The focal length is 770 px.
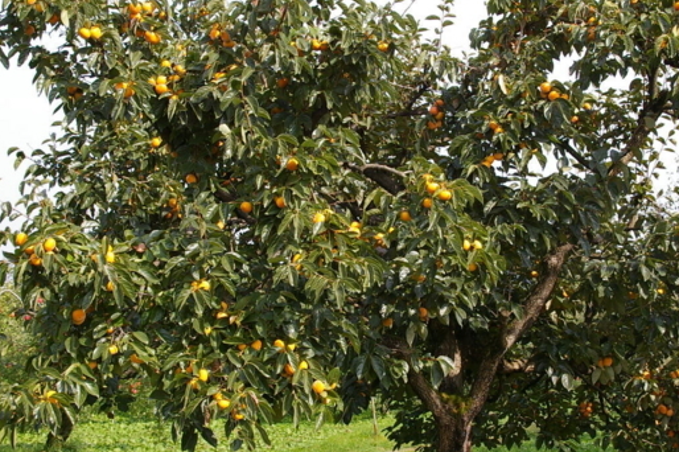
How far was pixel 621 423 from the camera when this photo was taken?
771 cm

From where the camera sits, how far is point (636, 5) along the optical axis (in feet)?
19.3

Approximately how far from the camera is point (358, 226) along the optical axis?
17.3 ft

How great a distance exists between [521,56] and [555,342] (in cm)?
250

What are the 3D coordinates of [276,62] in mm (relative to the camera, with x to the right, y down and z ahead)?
(-438, -1146, 5454)

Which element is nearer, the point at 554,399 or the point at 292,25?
the point at 292,25

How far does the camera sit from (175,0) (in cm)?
647

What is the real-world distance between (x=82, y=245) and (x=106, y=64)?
149cm

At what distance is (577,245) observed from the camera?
6711 millimetres

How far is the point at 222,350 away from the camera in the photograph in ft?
16.0

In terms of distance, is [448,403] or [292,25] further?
[448,403]

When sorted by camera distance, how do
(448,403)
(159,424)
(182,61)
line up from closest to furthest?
(182,61) → (448,403) → (159,424)

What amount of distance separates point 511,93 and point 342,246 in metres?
1.96

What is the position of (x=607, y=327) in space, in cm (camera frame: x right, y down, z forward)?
(227, 86, 645)

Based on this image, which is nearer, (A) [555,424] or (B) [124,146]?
(B) [124,146]

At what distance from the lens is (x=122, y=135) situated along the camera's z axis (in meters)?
6.21

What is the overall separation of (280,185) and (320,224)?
0.44m

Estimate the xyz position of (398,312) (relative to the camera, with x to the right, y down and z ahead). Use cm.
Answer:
(43, 62, 557)

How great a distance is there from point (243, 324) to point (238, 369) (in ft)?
1.76

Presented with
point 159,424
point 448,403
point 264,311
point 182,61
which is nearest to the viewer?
point 264,311

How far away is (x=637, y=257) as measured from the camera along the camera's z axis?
6.05 meters

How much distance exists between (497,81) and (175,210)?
2684 millimetres

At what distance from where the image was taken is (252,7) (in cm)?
547
